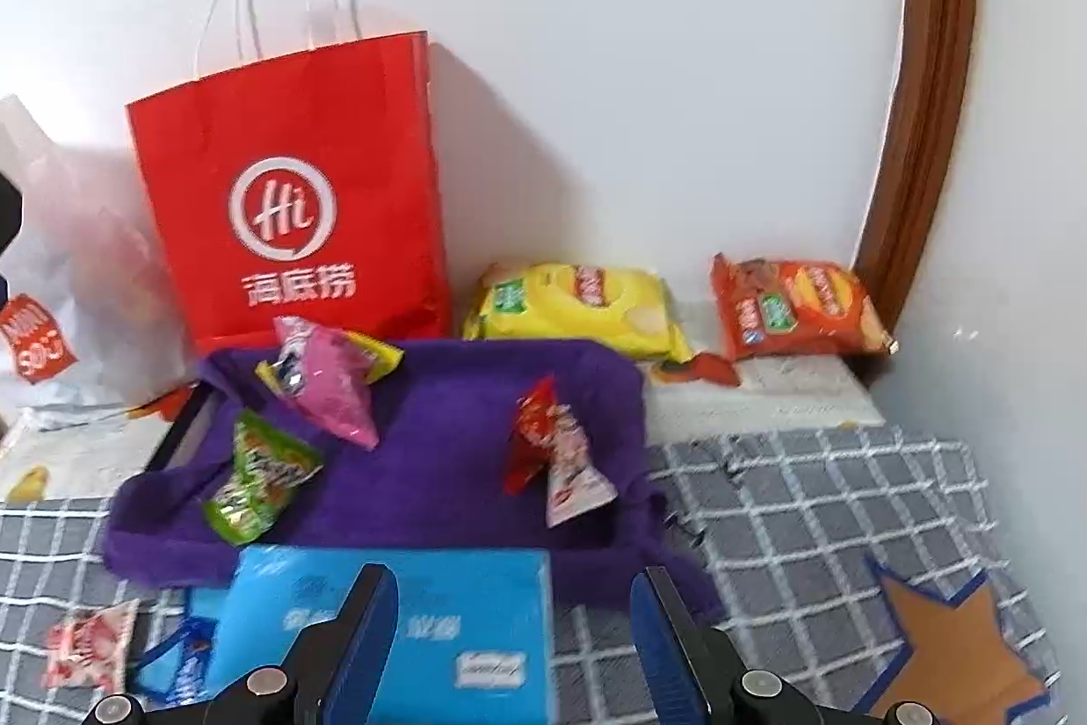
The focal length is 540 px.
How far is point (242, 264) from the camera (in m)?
0.374
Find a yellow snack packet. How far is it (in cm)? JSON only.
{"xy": [549, 300], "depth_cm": 44.5}
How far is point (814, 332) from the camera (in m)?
0.450
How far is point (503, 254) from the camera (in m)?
0.499
